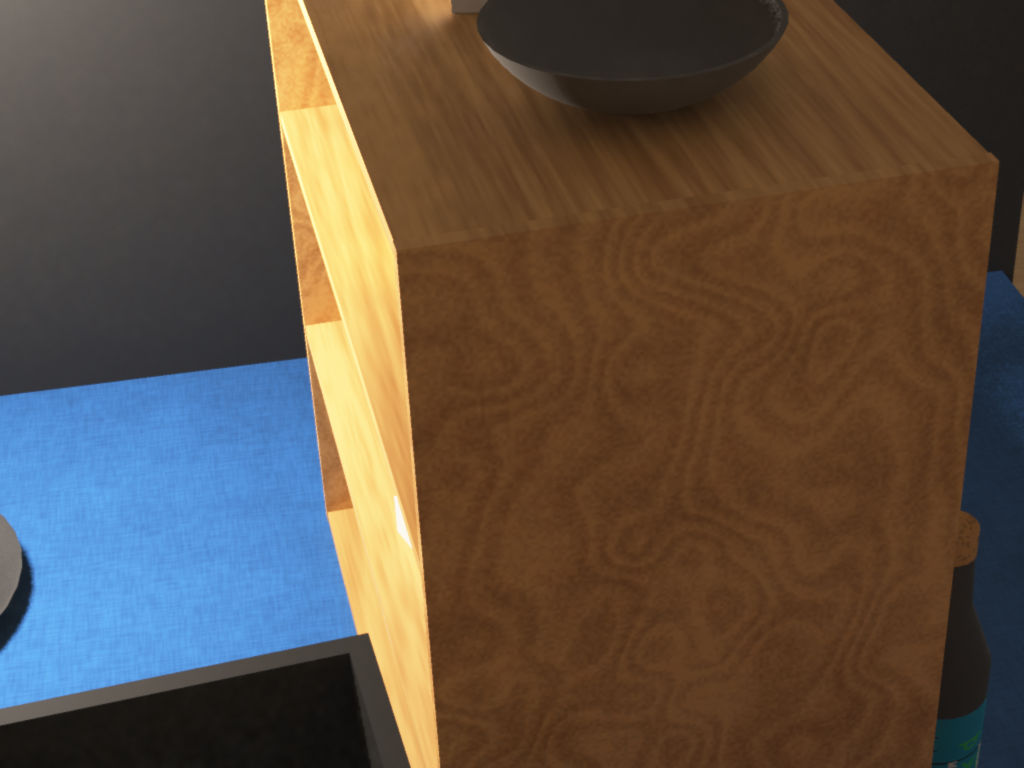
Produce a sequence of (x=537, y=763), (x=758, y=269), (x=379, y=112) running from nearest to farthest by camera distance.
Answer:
1. (x=758, y=269)
2. (x=379, y=112)
3. (x=537, y=763)

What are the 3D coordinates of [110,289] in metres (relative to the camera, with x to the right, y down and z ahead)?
(-0.335, -0.079, 1.570)

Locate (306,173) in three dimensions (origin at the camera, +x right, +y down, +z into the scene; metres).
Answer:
(-0.128, -0.131, 1.175)

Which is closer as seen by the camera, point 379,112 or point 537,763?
point 379,112

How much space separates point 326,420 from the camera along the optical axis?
1391 millimetres

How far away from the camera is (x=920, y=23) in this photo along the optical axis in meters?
1.56

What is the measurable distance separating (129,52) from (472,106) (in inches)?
26.81

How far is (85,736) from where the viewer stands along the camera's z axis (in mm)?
1039

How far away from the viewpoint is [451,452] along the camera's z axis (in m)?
0.80

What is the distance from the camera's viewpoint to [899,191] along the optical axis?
784mm

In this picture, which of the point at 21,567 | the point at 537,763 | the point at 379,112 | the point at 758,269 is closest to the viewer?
the point at 758,269

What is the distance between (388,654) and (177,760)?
25.6 cm

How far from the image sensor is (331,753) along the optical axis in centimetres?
109.3

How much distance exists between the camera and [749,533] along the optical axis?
86.5cm

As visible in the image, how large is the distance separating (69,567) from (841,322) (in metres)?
0.78

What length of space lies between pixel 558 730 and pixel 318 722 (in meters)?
0.22

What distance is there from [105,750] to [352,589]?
334 millimetres

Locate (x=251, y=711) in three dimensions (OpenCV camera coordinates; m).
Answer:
(-0.147, 0.184, 1.061)

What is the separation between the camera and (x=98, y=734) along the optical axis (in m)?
1.04

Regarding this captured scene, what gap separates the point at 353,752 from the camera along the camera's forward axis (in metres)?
1.10

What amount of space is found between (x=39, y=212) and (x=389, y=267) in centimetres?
55.2

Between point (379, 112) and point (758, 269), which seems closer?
point (758, 269)
